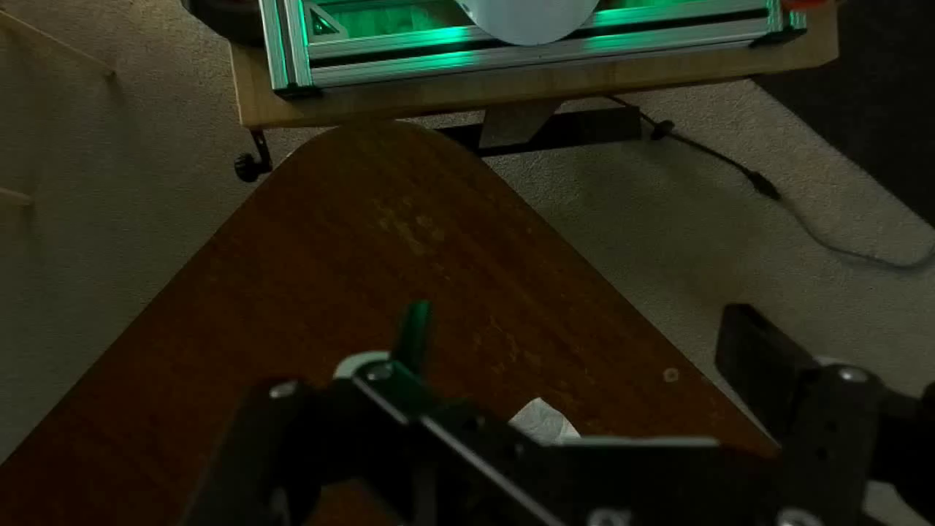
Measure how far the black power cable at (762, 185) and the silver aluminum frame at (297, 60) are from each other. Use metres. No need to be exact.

About 1.14 meters

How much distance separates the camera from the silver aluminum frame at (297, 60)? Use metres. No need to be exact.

About 0.51 meters

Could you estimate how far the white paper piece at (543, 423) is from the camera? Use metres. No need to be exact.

About 0.52 meters

